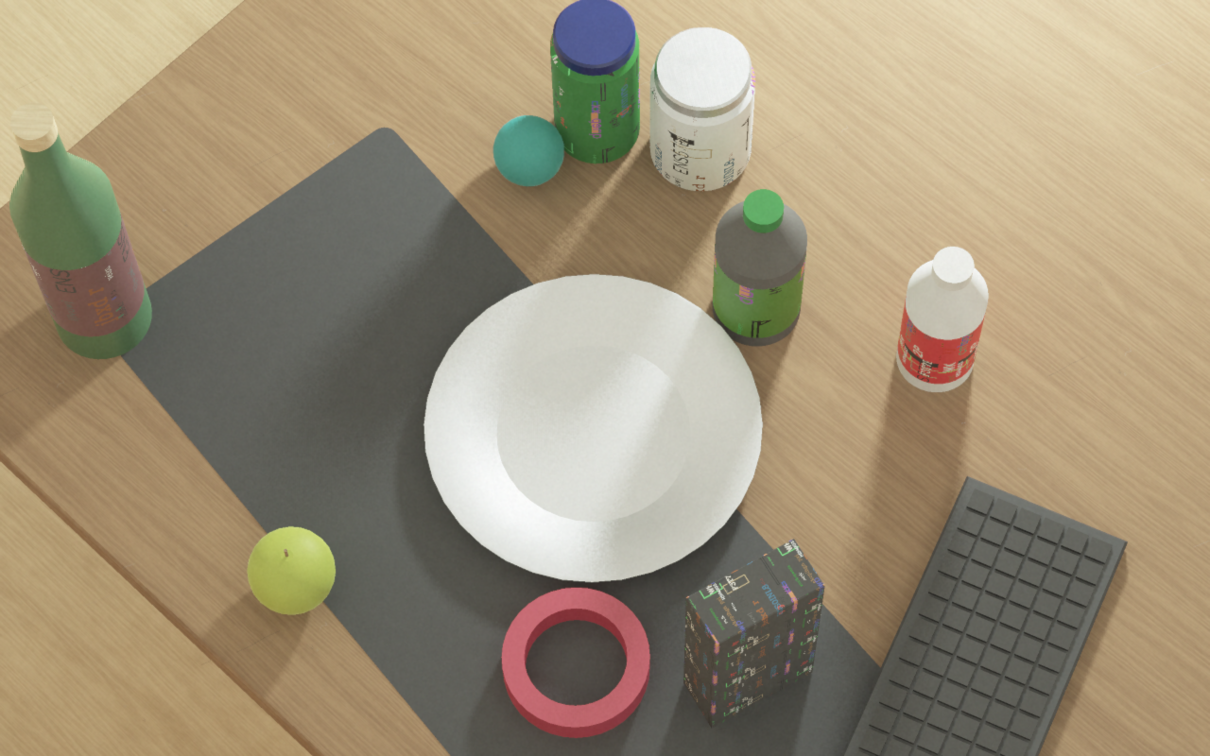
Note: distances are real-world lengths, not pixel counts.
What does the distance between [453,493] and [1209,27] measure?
742 mm

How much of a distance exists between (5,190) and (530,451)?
1.015 meters

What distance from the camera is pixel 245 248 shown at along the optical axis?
2356 millimetres

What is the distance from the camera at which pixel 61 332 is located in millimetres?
2295

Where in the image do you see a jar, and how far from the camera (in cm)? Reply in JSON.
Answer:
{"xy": [701, 109], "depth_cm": 225.9}

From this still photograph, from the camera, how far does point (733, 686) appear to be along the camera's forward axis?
6.950 feet

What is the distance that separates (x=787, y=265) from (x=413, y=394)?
1.029 feet

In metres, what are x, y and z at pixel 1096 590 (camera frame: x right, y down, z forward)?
(0.366, 0.158, 2.206)

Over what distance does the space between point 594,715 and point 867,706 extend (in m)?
0.200

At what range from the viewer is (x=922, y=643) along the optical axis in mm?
2190

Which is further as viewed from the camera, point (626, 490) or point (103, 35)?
point (103, 35)

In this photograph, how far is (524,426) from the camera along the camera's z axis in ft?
7.483

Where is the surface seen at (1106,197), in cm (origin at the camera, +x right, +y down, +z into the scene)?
(40.0, -14.4, 236.5)

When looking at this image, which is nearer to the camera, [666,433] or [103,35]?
[666,433]

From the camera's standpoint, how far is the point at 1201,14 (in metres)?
2.438

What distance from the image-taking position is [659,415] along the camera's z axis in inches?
89.90

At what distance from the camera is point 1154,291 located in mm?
2329

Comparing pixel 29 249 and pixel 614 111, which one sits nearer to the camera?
pixel 29 249
